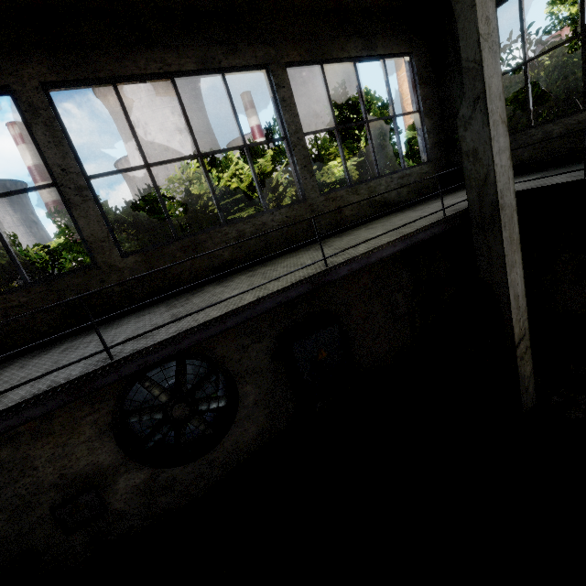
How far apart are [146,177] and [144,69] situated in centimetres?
7293

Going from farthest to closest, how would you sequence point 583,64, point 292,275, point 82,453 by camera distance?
point 583,64 → point 82,453 → point 292,275

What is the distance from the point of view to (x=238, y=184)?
10.5 meters

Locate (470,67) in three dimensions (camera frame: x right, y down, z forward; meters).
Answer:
(2.48, -3.15, 4.09)

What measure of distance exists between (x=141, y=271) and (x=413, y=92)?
7873mm

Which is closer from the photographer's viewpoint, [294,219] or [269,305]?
[269,305]

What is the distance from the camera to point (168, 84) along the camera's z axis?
63406 mm

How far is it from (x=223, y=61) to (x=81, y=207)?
356 cm

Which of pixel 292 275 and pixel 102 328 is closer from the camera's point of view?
pixel 292 275

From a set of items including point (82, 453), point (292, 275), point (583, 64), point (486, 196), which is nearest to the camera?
point (292, 275)

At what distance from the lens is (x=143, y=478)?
5336 millimetres

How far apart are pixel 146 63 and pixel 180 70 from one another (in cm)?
53

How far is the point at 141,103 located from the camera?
6253 centimetres

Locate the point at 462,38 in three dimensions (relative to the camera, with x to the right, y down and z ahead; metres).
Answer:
(2.34, -3.50, 4.04)

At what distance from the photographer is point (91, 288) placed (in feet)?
15.4

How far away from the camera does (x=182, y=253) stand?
207 inches

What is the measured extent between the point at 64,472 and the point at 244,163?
10156 mm

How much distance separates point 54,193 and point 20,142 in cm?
1077

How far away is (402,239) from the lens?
429 cm

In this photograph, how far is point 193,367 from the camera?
1016 cm

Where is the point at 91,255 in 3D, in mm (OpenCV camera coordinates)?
(-3243, -610, 4707)

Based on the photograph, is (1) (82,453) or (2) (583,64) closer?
(1) (82,453)

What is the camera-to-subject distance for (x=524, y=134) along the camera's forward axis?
21.6ft
